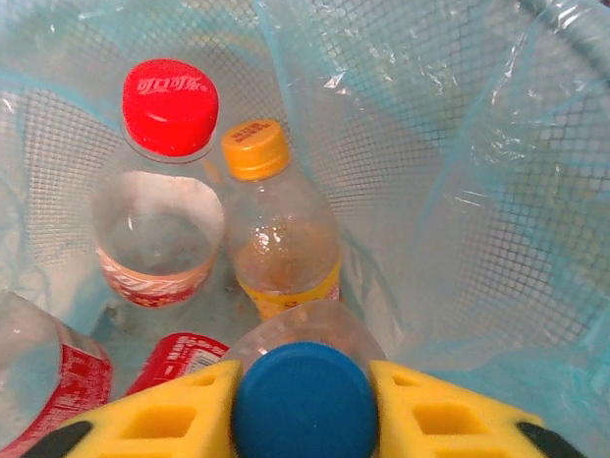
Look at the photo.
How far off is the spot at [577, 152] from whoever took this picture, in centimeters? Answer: approximately 10 cm
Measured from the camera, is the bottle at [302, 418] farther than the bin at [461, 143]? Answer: no
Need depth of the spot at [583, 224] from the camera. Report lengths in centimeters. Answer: approximately 10 cm
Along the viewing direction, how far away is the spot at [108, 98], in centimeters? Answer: approximately 15 cm
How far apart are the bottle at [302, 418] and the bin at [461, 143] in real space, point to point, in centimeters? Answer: approximately 10 cm
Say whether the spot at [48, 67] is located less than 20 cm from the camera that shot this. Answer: yes
